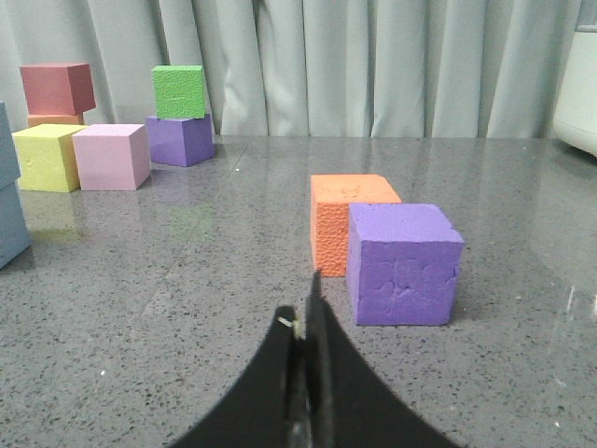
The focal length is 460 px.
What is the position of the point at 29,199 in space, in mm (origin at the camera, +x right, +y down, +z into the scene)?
(-282, -15, 490)

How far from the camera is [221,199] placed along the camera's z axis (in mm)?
492

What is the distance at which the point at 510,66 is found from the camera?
0.71 metres

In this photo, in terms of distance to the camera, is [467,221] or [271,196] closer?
[467,221]

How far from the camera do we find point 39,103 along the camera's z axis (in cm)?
59.1

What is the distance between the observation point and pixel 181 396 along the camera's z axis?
0.23m

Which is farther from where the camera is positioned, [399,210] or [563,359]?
[399,210]

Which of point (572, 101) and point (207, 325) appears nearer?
point (207, 325)

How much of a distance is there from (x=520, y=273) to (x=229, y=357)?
0.23m

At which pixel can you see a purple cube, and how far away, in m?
(404, 265), 0.268 m

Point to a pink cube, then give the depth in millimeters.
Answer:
[112,156], 498 millimeters

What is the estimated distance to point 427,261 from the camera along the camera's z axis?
0.875 ft

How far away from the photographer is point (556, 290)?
323mm

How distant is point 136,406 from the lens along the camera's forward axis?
8.87 inches

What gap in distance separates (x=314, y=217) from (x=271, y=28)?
1.591 feet

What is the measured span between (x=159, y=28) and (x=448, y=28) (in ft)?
1.47

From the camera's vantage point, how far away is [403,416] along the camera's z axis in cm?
6.8

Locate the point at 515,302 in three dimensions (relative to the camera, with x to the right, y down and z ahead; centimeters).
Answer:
(14.6, 5.9, 30.8)

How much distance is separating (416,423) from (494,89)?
77.1 centimetres
